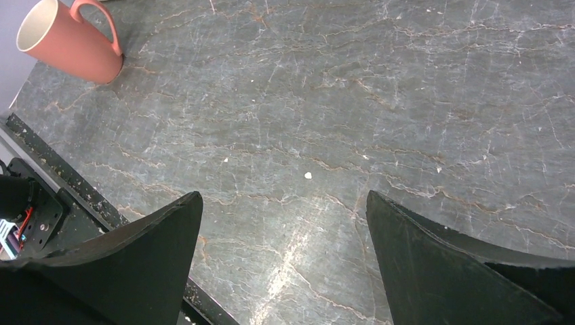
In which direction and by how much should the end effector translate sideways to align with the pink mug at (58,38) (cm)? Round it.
29 to the left
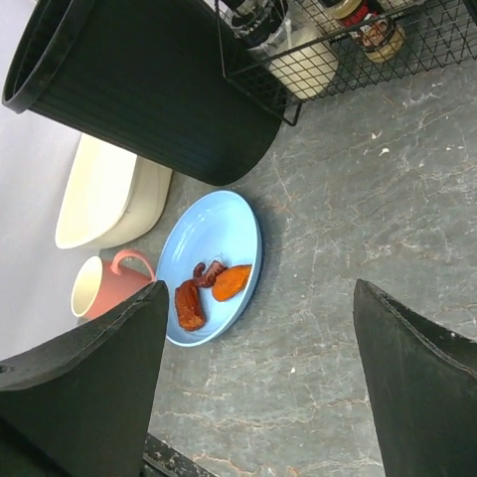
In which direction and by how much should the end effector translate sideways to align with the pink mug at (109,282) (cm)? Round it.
20 to the left
